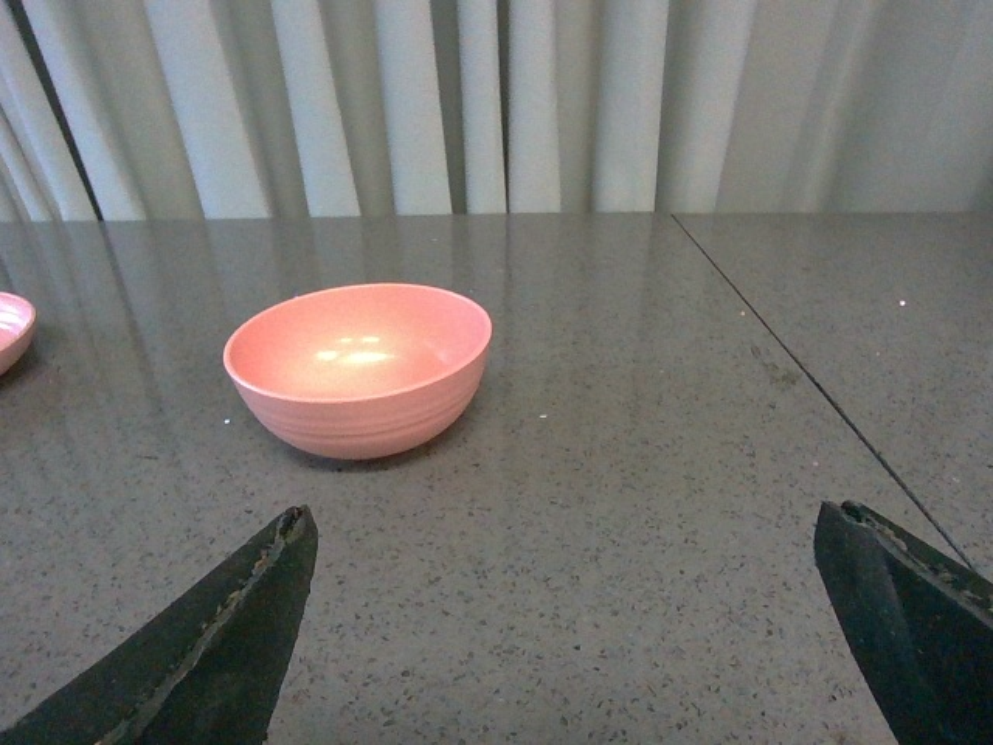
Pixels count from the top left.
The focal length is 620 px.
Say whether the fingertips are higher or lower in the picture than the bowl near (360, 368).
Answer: lower
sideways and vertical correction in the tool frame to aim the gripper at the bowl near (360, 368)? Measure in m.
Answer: left: 0.096 m / down: 0.122 m
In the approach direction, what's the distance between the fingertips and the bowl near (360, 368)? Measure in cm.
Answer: 26.9 cm
